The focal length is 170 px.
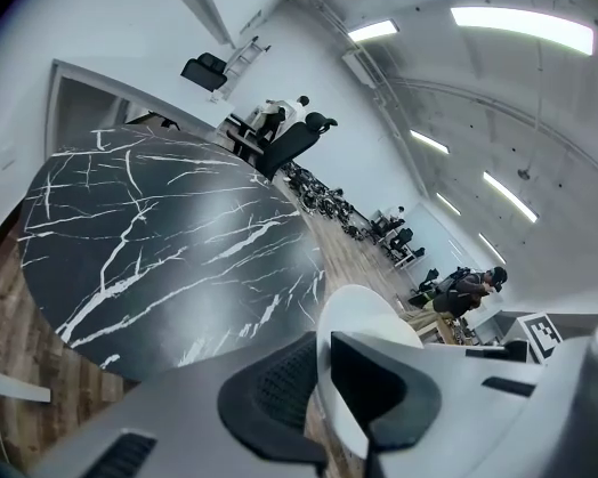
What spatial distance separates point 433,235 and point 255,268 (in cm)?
644.6

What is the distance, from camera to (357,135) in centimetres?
423.6

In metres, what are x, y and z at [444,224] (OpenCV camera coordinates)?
(4.901, -0.588, 4.662)

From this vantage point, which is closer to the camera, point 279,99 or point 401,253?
point 279,99

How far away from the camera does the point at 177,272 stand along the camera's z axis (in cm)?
25.2

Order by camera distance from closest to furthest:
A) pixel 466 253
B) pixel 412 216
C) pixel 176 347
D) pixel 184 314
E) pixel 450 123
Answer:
pixel 176 347
pixel 184 314
pixel 450 123
pixel 466 253
pixel 412 216

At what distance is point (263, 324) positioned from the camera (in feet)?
0.94

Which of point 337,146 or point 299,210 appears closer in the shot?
point 299,210

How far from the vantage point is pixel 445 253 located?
175.87 inches

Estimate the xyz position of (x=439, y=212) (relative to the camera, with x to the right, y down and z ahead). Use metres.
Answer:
(4.849, -1.003, 4.828)

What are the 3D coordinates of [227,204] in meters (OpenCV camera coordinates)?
(-0.192, -0.092, 0.454)

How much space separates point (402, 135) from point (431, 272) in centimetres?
422.2

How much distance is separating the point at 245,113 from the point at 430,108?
424.9cm

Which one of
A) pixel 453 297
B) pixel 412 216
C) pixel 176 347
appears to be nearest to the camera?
pixel 176 347

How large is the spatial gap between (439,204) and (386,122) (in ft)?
11.09

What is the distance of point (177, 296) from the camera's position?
22.7cm

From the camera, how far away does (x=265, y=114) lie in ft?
7.88

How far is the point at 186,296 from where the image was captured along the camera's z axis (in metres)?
0.24

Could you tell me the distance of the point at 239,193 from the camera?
53.1 cm

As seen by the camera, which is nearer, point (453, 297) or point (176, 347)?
point (176, 347)

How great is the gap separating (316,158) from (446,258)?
16.999 feet

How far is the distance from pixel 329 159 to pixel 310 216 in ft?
8.47

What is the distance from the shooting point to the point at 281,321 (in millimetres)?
315
